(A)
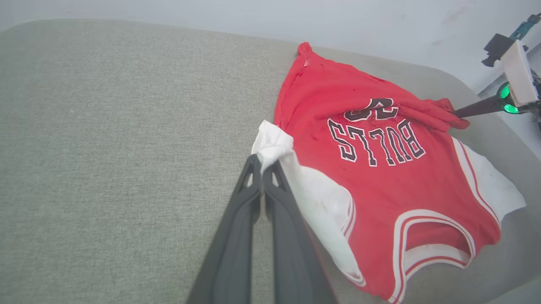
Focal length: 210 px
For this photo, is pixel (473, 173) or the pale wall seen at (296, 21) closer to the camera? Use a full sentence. Of the pale wall seen at (296, 21) and pixel (473, 173), the one nearer the lens is pixel (473, 173).
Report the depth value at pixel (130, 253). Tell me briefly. Looking through the camera, pixel (130, 253) is about 6.6 inches away.
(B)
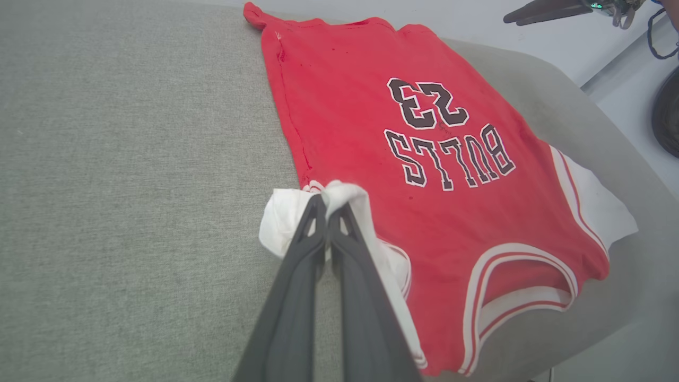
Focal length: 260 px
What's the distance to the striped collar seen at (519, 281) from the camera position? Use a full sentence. In camera coordinates, the striped collar seen at (519, 281) has a depth of 9.0 inches.
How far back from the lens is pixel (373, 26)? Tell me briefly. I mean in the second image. The picture puts pixel (373, 26) at a depth of 15.5 inches.
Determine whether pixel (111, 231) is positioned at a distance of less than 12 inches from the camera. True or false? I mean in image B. true
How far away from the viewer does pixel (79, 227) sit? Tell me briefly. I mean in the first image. Pixel (79, 227) sits 6.6 inches from the camera.
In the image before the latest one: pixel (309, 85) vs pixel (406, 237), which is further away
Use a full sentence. From the camera's viewpoint, the farther of pixel (309, 85) and pixel (406, 237) is pixel (309, 85).
